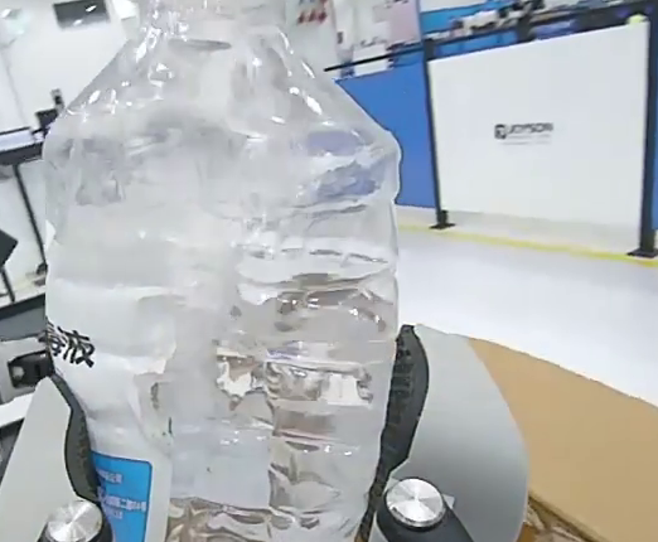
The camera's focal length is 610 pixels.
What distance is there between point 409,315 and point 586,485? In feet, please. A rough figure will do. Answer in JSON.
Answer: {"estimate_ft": 8}
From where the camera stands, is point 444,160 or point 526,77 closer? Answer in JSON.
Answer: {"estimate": "point 526,77"}
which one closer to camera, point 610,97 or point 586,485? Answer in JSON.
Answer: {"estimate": "point 586,485"}
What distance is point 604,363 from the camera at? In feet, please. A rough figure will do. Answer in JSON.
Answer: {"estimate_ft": 7}
